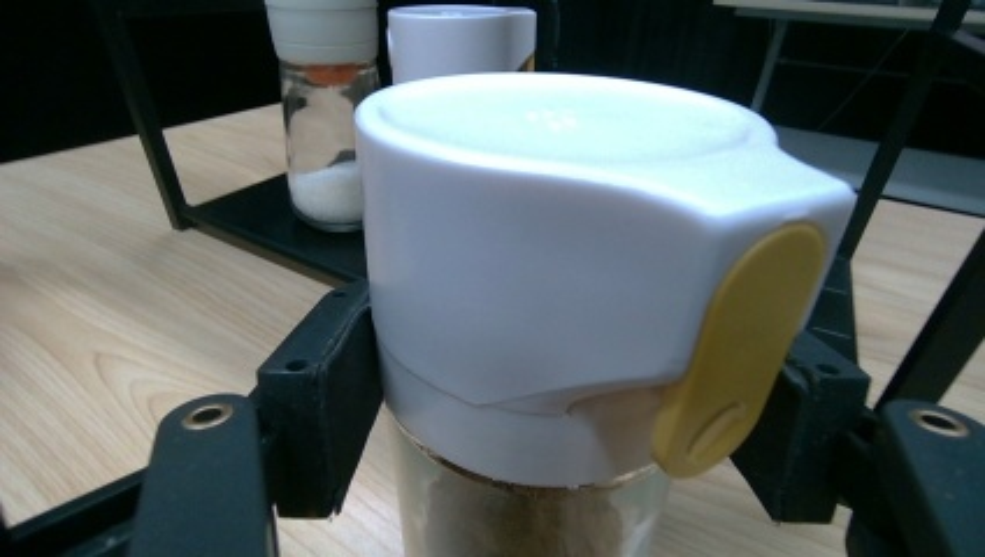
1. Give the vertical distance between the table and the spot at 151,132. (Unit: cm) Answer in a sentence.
It's 7 centimeters up.
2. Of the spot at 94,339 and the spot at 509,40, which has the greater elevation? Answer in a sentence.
The spot at 509,40 is higher.
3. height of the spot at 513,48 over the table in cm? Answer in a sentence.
It's 13 centimeters up.
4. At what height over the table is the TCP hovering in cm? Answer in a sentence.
The drop is 9 centimeters.
